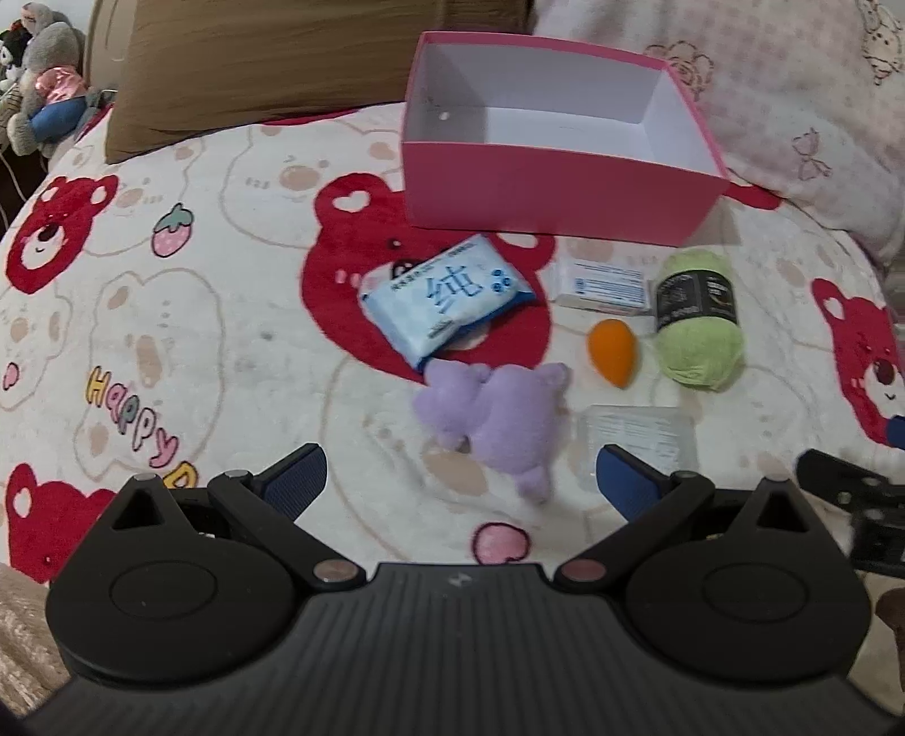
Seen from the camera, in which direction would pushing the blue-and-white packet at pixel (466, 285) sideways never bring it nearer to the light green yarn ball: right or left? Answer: Left
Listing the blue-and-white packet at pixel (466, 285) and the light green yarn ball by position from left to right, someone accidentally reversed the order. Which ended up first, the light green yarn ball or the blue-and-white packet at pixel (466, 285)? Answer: The light green yarn ball
